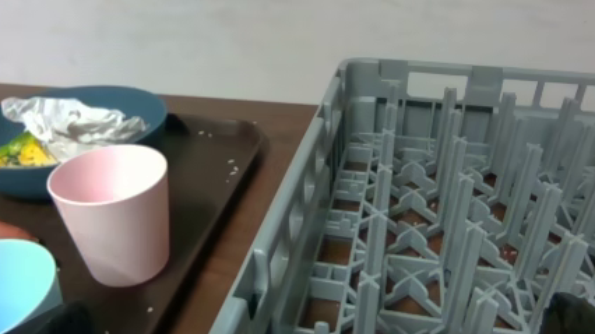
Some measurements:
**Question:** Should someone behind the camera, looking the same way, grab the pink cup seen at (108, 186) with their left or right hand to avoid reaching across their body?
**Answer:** left

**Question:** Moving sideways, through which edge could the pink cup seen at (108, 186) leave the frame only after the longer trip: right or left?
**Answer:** right

